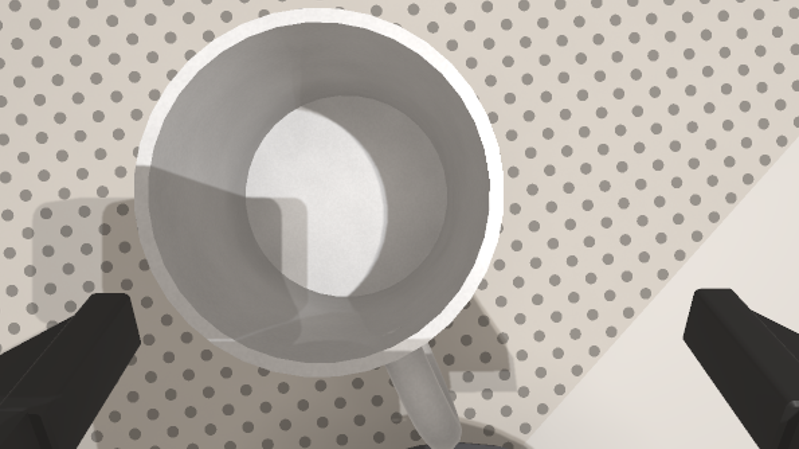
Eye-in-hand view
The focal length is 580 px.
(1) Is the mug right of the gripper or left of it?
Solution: Left
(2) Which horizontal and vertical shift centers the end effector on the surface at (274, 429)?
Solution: Left: 4.8 cm, then down: 10.6 cm
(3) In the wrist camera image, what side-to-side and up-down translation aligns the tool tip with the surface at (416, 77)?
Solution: Right: 0.2 cm, then up: 2.6 cm
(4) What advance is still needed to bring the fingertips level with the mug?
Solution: 10.8 cm
